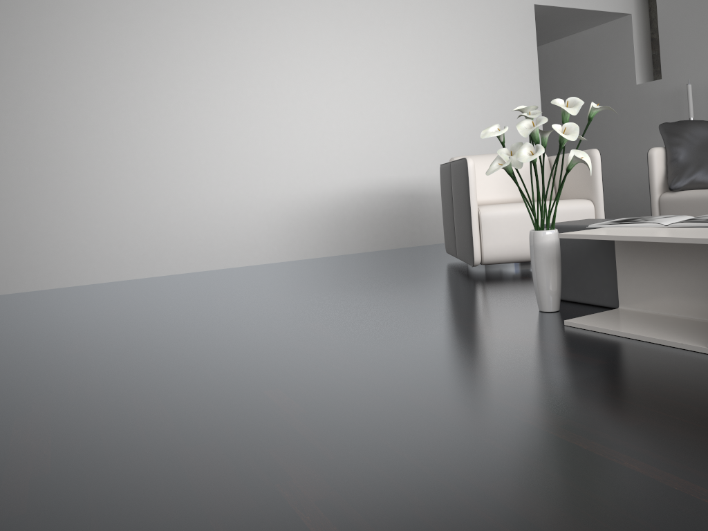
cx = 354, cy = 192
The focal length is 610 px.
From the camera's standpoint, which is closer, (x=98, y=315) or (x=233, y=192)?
(x=98, y=315)

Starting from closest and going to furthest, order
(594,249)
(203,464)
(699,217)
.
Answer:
(203,464) < (699,217) < (594,249)

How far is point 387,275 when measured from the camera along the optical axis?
3629mm

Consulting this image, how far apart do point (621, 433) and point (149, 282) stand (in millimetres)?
3472

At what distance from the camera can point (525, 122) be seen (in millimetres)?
2235

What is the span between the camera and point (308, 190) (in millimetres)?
4939

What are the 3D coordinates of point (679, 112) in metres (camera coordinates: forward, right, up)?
(6.25, 3.34, 0.82)

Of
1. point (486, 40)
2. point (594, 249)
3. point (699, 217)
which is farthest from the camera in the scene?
point (486, 40)

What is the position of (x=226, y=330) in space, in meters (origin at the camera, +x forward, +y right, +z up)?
(2.39, -0.50, -0.54)

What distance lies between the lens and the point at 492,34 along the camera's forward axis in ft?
19.1

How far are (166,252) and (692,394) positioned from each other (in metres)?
3.74

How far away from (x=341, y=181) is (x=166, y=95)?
1.53 meters

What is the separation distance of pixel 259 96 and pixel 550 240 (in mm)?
3049

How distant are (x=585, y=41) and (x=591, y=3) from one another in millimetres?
925

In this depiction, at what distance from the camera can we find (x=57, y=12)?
4.17 metres

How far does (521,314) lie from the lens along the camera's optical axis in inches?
90.9

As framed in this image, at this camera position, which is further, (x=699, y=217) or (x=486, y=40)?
(x=486, y=40)

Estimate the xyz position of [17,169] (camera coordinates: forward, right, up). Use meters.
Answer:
(4.03, -2.23, 0.15)

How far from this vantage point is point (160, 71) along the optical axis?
4.46 m

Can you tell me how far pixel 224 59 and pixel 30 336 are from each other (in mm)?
2706

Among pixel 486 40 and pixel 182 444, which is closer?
pixel 182 444

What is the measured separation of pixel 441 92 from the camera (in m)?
5.54

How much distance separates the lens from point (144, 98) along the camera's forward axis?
14.4ft
